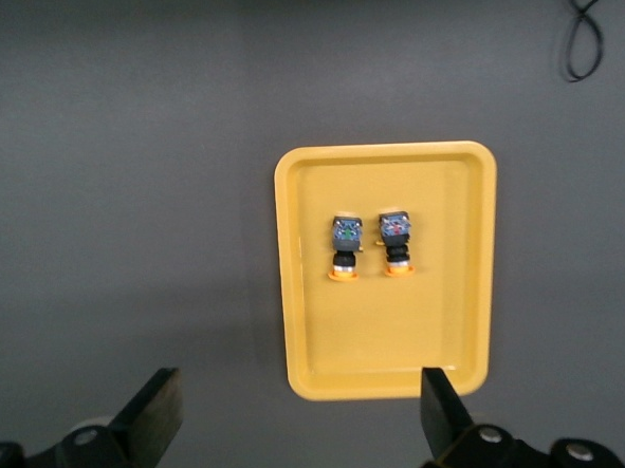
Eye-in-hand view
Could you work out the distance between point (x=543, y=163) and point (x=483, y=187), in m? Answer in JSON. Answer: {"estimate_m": 0.090}
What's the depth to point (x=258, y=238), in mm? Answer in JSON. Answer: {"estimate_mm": 538}
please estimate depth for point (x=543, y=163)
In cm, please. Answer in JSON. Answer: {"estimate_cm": 50.8}
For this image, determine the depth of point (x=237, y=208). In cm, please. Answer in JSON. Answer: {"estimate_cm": 53.1}
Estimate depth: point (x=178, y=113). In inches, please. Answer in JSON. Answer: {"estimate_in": 20.1}
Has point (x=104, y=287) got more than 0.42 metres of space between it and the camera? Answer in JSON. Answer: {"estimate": true}
